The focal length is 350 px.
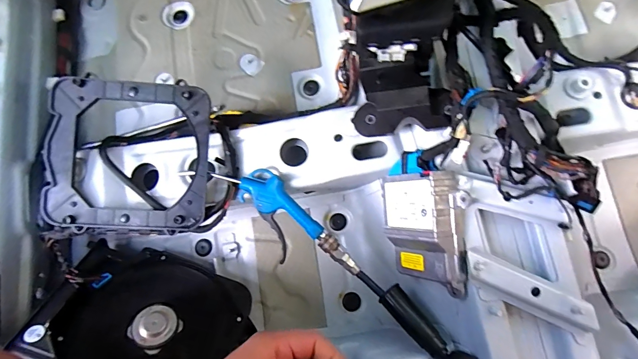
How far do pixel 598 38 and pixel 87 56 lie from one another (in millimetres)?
972

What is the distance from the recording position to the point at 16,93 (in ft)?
1.841

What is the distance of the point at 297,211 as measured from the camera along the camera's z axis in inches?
20.05

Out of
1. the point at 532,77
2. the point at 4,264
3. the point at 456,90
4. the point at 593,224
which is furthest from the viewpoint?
the point at 593,224

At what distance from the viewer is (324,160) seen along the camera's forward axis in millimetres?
521

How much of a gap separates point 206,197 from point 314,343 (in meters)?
0.304

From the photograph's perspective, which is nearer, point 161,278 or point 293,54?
point 161,278

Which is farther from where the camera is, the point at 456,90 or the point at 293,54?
the point at 293,54

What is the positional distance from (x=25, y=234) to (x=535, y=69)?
28.08 inches

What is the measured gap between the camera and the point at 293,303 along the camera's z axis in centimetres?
59.1

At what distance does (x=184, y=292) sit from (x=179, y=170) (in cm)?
18.1

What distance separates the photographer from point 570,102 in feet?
1.686

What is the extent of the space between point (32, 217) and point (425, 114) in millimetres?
594

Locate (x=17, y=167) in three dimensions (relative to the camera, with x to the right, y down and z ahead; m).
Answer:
(-0.457, -0.018, 0.536)

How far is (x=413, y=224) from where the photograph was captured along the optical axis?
1.478 ft

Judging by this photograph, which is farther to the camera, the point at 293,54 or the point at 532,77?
the point at 293,54

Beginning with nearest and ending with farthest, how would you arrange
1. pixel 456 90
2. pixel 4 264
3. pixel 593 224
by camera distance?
pixel 456 90, pixel 4 264, pixel 593 224

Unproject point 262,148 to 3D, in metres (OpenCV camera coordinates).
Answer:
(-0.086, -0.048, 0.539)

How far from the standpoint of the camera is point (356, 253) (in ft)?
1.949

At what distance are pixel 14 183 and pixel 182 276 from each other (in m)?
0.284

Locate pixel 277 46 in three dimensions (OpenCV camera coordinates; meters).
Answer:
(-0.078, -0.248, 0.657)

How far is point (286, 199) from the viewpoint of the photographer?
0.507 m

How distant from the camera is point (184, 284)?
0.526 meters
